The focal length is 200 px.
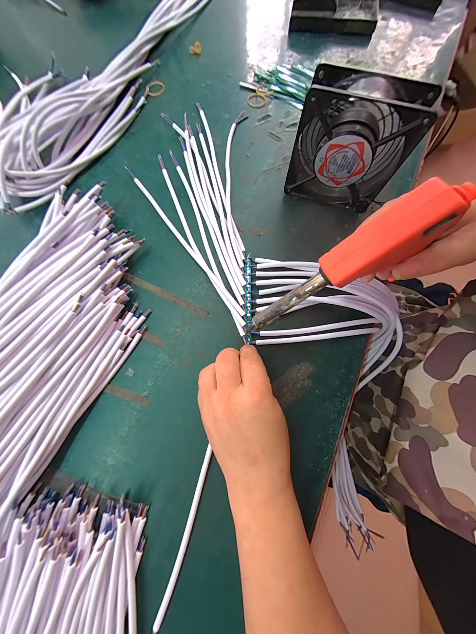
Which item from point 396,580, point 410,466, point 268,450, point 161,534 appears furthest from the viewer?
point 396,580

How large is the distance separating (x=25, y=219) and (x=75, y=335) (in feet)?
0.75

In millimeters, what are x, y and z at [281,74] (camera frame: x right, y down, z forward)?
(75, -425, 352)

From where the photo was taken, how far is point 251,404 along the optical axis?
0.17 m

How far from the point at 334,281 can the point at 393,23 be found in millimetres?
608

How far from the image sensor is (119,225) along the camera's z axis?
0.987 feet

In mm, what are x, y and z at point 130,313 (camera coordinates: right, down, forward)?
(-139, -4, 260)

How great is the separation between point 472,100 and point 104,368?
179.5 cm

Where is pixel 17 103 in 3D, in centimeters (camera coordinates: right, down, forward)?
(-39.1, -37.8, 35.7)

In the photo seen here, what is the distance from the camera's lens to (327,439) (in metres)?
0.23

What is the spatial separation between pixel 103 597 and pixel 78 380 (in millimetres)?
198

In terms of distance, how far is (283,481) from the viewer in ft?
0.55

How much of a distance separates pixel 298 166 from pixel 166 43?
16.09 inches

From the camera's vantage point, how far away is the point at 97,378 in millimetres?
235

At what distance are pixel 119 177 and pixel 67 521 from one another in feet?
1.45

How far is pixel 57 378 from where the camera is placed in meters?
0.22

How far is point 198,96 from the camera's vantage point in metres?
0.36

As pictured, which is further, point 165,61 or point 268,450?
point 165,61

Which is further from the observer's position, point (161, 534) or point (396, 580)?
point (396, 580)

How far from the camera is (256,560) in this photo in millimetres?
151

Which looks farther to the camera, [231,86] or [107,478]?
[231,86]

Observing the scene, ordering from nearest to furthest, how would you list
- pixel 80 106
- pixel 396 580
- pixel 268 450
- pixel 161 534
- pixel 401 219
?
pixel 401 219 → pixel 268 450 → pixel 161 534 → pixel 80 106 → pixel 396 580

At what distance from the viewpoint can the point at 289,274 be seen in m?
0.27
